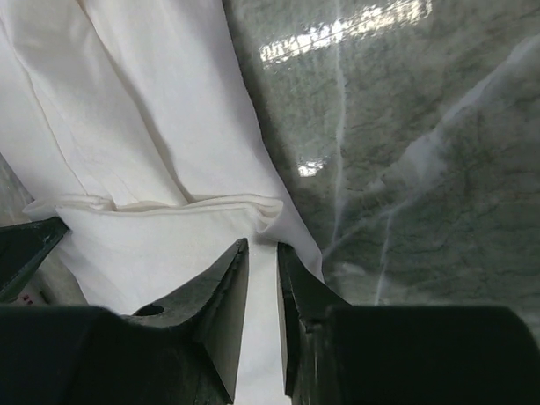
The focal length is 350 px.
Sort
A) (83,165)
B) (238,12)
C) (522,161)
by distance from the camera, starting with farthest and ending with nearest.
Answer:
(83,165), (238,12), (522,161)

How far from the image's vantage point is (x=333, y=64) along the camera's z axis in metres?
0.11

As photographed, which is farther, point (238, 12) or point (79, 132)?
point (79, 132)

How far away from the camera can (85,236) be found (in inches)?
10.38

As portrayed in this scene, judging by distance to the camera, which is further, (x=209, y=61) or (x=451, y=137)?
(x=209, y=61)

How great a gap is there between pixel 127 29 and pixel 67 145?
0.371 ft

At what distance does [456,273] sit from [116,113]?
0.15 metres

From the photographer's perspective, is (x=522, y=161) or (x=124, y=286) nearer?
(x=522, y=161)

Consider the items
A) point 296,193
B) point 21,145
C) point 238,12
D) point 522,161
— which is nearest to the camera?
point 522,161

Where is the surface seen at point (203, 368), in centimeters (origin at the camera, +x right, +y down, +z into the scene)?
(-1.2, 3.0, 6.3)

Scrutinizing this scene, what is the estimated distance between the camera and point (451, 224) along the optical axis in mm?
109

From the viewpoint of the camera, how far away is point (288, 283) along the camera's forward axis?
95mm

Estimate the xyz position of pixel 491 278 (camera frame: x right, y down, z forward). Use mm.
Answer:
(71, 25, 109)

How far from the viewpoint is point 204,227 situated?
17.4cm

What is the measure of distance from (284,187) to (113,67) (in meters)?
0.10

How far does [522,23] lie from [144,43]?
0.13 metres

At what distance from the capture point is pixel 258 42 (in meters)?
0.12

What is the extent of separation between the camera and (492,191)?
0.10m

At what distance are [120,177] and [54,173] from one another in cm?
9.6

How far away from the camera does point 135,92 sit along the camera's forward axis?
0.509ft

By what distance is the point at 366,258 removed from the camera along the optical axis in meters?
0.13

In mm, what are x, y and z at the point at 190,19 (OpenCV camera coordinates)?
(-27, -62, 118)

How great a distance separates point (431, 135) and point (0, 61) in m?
0.26
